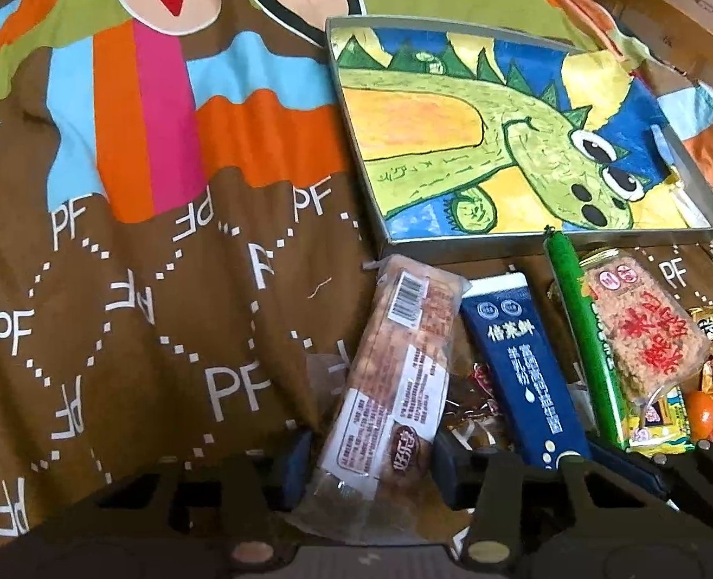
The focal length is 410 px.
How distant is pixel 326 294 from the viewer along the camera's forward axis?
0.679ft

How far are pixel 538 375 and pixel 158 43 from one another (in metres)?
0.351

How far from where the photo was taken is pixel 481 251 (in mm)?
228

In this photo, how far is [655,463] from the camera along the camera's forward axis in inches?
5.11

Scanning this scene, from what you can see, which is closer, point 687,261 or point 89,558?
point 89,558

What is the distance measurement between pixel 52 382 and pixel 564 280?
0.272m

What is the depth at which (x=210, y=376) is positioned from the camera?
0.557 ft

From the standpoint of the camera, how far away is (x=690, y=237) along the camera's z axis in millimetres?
260

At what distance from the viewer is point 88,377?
14.8cm

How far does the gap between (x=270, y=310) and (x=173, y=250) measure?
77mm

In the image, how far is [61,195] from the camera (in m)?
0.186

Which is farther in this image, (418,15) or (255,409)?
(418,15)

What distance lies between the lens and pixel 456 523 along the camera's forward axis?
13.8 cm

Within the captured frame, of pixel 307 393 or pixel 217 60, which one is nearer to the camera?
pixel 307 393

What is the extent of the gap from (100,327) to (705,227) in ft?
1.435

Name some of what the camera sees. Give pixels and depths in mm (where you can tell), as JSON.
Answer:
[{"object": "clear-wrapped cake bar", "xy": [396, 385]}, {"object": "metal tray", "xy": [694, 233], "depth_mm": 253}]

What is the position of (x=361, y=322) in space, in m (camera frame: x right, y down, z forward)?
(0.003, 0.017, 0.202)

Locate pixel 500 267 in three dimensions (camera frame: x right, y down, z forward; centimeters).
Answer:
(9.0, -1.5, 24.1)
